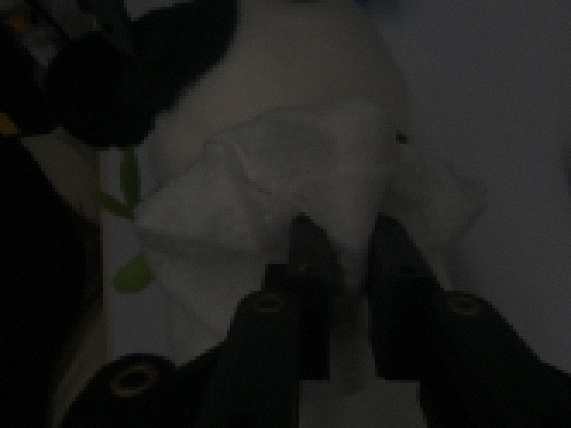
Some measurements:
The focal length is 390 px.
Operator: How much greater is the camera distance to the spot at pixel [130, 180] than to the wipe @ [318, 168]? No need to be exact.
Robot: 19 centimetres
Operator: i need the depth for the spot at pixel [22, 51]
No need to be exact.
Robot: 121 centimetres
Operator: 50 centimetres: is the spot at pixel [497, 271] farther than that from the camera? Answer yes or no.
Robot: no
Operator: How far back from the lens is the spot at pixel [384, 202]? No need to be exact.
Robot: 10 centimetres
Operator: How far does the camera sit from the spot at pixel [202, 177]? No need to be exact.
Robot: 10 centimetres
